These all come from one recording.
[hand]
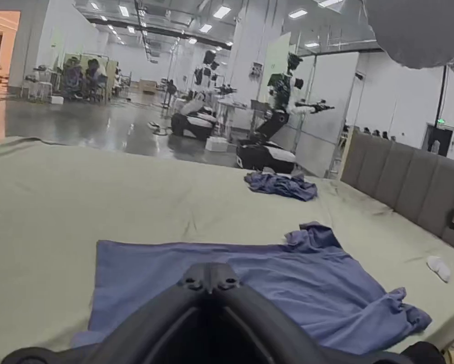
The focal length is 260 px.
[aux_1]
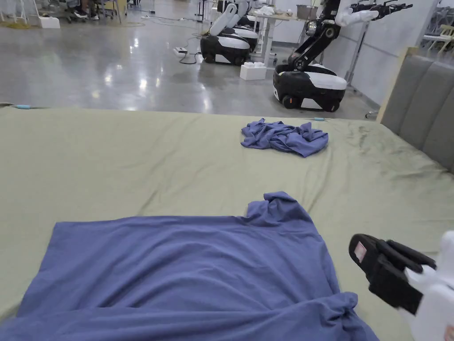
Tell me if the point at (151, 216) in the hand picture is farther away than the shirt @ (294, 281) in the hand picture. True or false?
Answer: True
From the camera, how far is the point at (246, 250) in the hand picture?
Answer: Looks like 60.8 cm.
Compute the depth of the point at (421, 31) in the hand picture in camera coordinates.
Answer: About 112.4 cm.
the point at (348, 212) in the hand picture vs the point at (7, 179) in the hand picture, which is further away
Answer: The point at (348, 212) in the hand picture, by depth.
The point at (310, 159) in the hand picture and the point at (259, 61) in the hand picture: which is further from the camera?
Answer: I think the point at (259, 61) in the hand picture.
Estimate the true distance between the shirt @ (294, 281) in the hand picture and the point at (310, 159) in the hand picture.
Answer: Around 330.4 cm, point to point.
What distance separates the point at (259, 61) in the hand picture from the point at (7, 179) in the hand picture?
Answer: Somewhere around 643.4 cm.
